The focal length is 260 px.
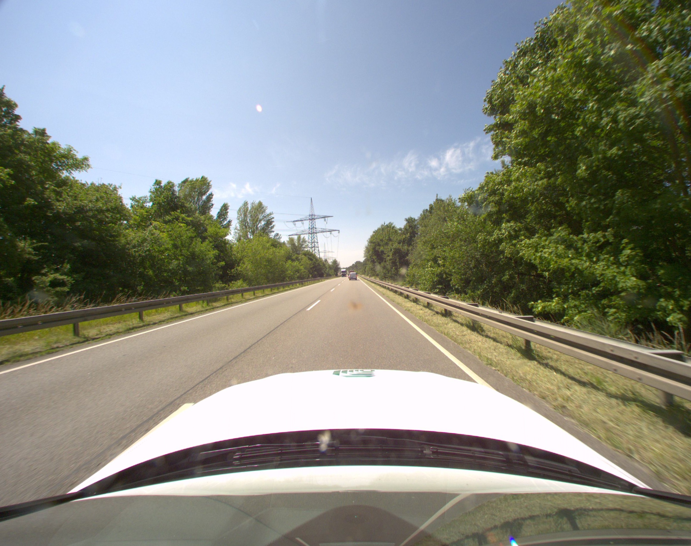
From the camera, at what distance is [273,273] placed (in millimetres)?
34340

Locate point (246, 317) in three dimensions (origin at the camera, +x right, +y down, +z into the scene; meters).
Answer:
(-3.77, 1.64, 9.43)

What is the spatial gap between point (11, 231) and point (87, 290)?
12.3ft

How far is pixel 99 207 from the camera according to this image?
12404 mm

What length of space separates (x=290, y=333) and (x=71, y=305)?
8005 mm

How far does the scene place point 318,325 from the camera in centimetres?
768

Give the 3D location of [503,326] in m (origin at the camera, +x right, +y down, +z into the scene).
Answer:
(2.67, 0.95, 4.51)

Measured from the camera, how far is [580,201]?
686 cm

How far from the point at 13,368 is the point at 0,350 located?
93.6 inches

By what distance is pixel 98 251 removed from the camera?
43.3 feet

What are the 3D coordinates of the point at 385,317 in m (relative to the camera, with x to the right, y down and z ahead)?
(1.21, 1.55, 8.77)

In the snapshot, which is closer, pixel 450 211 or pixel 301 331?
pixel 301 331

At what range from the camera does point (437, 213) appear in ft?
81.7

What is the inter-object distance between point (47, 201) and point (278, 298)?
11.1 meters

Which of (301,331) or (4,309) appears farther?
(4,309)

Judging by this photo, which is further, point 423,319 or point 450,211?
point 450,211

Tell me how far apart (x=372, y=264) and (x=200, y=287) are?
4742cm

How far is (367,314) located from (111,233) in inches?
512

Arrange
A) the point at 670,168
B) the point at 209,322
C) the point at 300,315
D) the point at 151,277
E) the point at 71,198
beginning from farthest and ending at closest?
1. the point at 151,277
2. the point at 71,198
3. the point at 300,315
4. the point at 209,322
5. the point at 670,168

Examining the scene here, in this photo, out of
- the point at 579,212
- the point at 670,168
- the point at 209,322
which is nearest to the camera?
the point at 670,168

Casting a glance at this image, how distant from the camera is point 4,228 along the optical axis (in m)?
9.01

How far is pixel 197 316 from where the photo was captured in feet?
32.7

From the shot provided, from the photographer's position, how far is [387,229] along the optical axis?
188 feet
